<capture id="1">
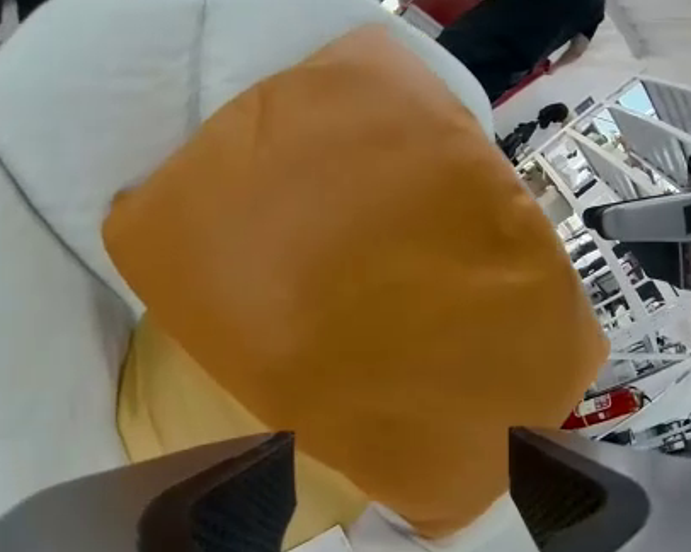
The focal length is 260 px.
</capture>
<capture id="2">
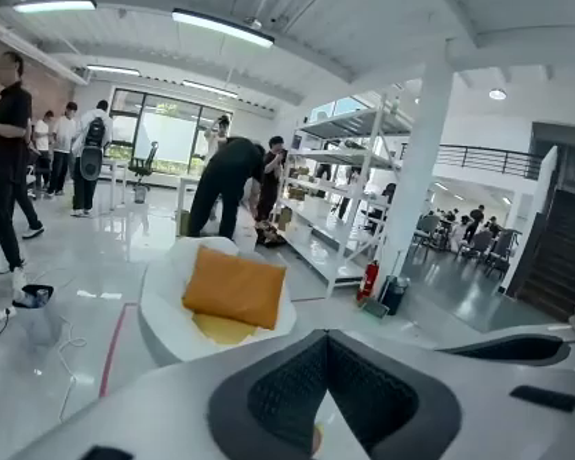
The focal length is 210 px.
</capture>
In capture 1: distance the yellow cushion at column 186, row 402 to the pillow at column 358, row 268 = 20 centimetres
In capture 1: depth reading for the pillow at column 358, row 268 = 19 centimetres
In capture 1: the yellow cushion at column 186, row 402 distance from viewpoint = 21 centimetres
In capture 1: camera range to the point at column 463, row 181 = 20 centimetres
